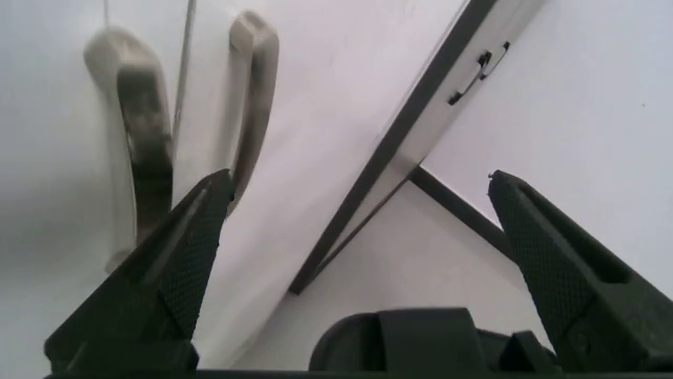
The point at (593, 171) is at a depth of 99.7 centimetres.
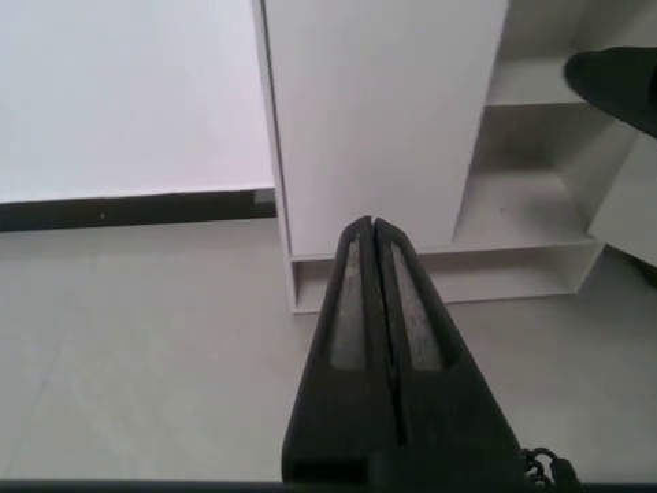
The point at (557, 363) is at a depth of 49.9 centimetres.
